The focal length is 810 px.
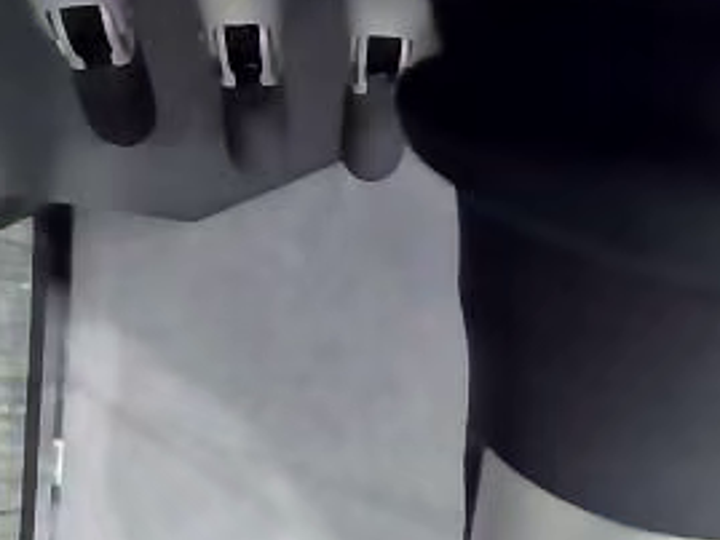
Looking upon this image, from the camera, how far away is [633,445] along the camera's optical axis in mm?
59

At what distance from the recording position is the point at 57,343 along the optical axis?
71.4 cm

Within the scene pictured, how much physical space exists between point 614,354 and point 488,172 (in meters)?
0.02

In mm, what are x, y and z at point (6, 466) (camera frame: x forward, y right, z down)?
(674, -287, 160)

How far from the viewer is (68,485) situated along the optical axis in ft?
2.31

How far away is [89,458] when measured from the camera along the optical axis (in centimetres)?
68.9

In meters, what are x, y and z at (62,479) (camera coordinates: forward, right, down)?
(0.705, -0.253, 0.180)

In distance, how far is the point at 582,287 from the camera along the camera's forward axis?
5.6 centimetres

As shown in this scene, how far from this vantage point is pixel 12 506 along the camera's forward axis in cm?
67.4

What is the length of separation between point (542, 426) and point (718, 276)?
20mm

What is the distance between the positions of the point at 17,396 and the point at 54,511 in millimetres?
102

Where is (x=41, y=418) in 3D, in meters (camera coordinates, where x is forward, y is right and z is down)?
(0.694, -0.267, 0.125)

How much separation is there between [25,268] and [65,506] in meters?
0.21

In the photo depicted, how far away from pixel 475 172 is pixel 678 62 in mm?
16

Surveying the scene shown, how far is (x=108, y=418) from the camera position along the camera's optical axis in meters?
0.66

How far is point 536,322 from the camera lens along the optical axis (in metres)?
0.06

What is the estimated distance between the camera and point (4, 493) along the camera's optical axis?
670mm
